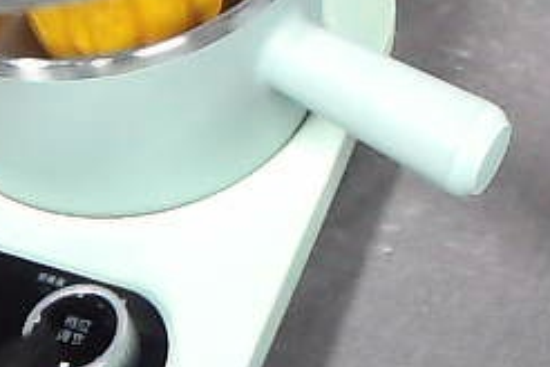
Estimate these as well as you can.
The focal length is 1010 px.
Does the pot handle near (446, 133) have a width smaller than 1cm? Reply YES or NO.
NO.
In this wrist photo, which way must the pot handle be shifted sideways to sit at the horizontal centre?
Left.
